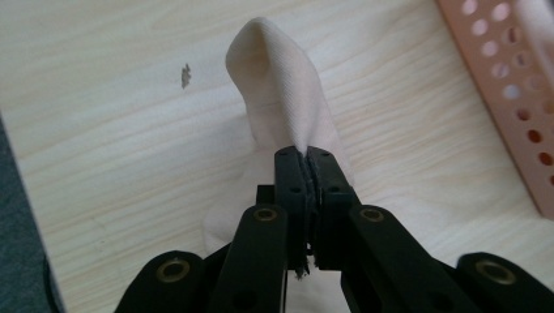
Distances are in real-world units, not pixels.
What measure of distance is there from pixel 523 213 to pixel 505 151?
4.3 cm

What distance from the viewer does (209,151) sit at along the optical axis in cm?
17.9

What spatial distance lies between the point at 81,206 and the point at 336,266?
160 mm

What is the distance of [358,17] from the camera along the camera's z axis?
0.647 ft

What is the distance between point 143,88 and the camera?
180mm

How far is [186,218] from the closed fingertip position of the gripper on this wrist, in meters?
0.093

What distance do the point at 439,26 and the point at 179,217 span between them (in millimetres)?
220

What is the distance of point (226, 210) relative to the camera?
0.170 metres

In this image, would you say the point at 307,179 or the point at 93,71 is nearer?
the point at 307,179

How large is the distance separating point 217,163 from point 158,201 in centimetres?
4.2

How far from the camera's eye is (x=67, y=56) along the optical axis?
7.03 inches

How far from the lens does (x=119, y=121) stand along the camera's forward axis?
176mm

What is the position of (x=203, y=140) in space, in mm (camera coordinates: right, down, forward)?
(-47, -11, 179)

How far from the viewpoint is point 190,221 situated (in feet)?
0.568

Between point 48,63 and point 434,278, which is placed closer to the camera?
point 434,278

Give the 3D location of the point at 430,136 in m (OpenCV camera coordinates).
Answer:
(0.104, -0.014, 0.191)

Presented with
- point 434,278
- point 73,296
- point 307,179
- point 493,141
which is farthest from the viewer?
point 493,141

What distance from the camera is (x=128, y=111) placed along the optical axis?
0.583ft

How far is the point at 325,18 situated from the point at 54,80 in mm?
181

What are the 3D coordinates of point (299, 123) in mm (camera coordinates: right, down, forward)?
(9, -14, 119)

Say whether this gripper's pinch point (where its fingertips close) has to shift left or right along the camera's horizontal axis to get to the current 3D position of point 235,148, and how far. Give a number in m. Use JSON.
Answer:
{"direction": "left", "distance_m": 0.036}

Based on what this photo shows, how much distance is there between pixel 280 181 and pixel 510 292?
2.25 inches

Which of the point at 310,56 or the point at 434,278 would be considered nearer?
the point at 434,278

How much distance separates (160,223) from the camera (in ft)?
0.562

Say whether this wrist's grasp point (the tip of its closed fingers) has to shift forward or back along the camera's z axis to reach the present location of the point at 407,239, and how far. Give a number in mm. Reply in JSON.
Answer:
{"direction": "back", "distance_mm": 49}

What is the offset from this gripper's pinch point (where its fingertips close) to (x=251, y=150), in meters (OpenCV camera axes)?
(-0.026, -0.011, 0.067)

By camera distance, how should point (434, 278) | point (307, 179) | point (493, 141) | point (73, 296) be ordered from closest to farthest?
point (434, 278) → point (307, 179) → point (73, 296) → point (493, 141)
